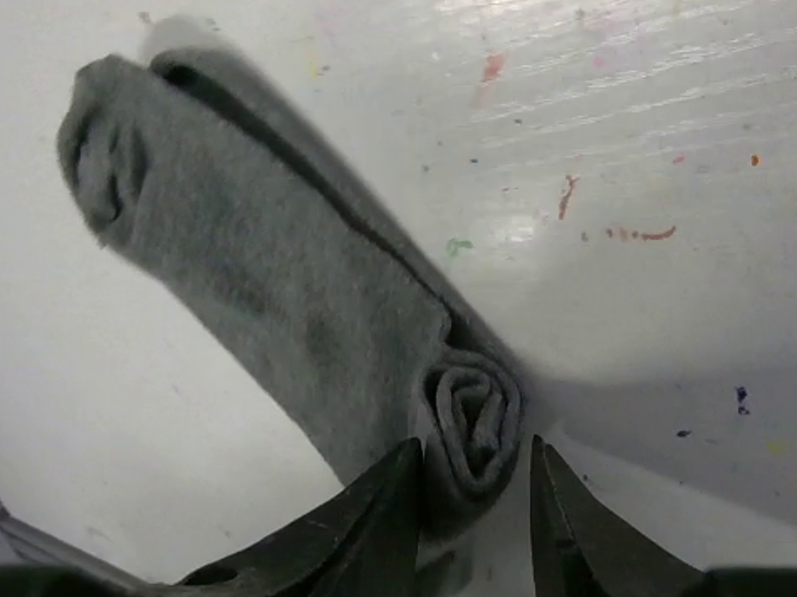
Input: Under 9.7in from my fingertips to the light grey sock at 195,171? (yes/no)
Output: yes
